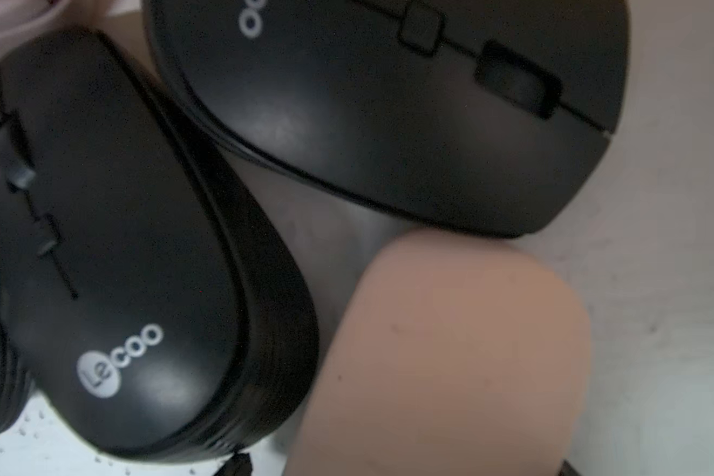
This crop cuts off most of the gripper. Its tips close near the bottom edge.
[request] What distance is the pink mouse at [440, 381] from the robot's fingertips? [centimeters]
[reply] 3.5 cm
